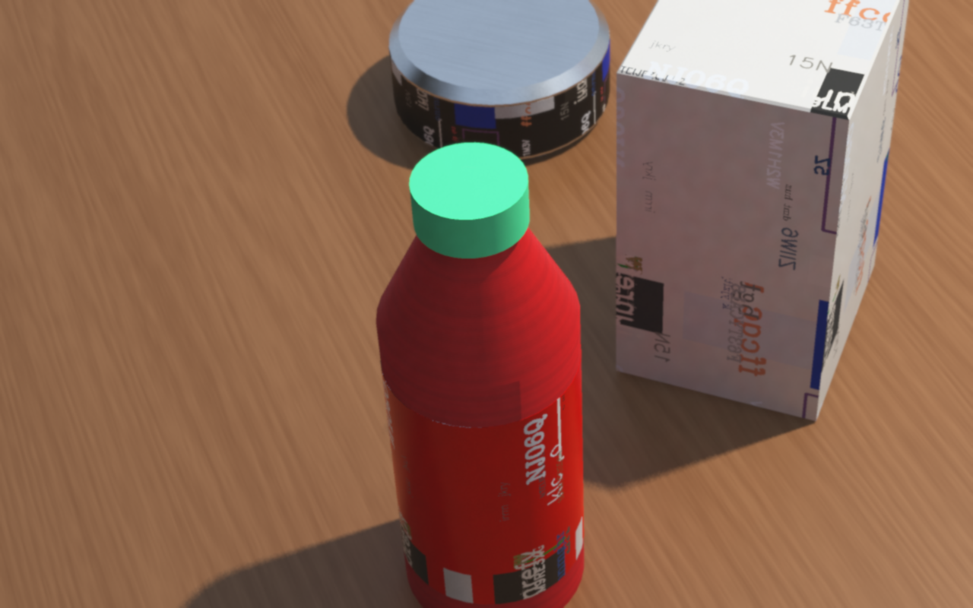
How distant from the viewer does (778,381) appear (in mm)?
613

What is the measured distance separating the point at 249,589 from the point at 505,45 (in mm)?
244

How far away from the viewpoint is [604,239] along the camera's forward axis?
0.69 m

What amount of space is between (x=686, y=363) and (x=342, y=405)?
0.380 feet

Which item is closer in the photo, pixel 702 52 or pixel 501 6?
pixel 702 52

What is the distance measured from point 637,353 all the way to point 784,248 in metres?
0.08

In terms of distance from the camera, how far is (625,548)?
586 millimetres

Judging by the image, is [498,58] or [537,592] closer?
[537,592]

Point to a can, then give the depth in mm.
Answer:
(501, 72), 705 mm

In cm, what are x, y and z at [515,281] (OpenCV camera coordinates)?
(0.7, -0.6, 48.4)

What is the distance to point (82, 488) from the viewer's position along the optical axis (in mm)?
614

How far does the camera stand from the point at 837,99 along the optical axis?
0.54 m

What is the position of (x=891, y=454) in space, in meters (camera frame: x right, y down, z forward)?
(0.130, 0.048, 0.608)

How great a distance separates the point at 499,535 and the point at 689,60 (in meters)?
0.15

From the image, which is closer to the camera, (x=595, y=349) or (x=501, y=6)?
(x=595, y=349)

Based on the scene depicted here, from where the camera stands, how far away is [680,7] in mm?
573

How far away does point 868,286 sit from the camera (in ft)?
2.18

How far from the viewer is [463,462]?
0.51m
